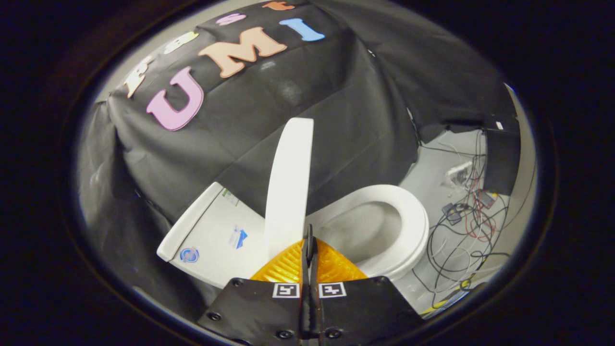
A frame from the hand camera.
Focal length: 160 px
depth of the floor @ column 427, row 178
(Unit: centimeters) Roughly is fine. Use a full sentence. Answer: Along the camera's viewing axis, the floor @ column 427, row 178 is 77 centimetres out.
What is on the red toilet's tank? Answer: The toilet is white, not red, and its tank has blue stickers on it.
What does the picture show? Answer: A wide-angle view from a gripper with orange fingers shows a white toilet in front of a black cloth backdrop with colorful letters, with tangled cables on the right.
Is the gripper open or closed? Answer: It looks closed.
